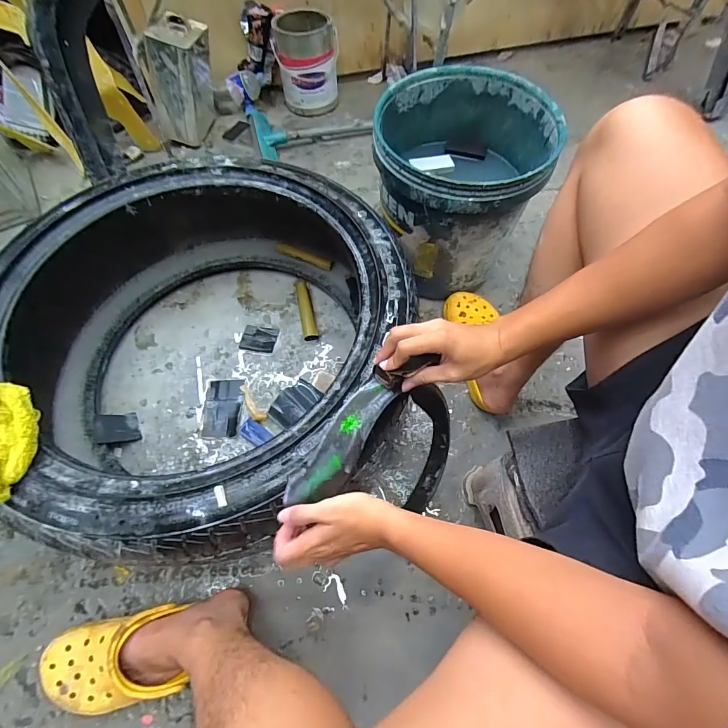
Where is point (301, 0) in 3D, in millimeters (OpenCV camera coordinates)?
(-177, -1029, 1083)

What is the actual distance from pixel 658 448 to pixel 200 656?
19.81 inches

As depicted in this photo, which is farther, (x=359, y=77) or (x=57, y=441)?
(x=359, y=77)

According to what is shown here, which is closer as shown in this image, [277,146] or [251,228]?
[251,228]

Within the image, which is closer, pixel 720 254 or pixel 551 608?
pixel 551 608

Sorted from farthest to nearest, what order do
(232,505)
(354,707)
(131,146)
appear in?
1. (131,146)
2. (354,707)
3. (232,505)

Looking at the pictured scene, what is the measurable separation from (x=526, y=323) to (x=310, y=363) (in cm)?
47.2

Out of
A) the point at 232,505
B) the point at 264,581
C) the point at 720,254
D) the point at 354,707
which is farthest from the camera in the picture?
the point at 264,581

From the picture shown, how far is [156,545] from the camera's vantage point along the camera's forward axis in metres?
0.413

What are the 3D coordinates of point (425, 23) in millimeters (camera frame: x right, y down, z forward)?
(165, -922, 1033)

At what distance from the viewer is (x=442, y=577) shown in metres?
0.319

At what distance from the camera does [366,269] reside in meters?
0.585

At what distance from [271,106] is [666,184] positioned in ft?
4.052

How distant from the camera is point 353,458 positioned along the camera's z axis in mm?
404

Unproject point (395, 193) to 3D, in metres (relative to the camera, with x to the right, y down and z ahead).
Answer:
(0.052, -0.283, 0.633)

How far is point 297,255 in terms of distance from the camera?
2.839ft

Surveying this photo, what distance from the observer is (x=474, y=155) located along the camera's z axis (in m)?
0.774

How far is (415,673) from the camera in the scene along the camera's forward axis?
543 millimetres

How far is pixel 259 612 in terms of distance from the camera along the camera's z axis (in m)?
0.581

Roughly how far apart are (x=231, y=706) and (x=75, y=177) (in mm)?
1240

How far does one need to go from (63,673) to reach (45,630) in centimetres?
10.6

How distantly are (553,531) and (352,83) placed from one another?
4.559 feet

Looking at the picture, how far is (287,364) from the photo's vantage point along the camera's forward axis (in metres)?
0.783
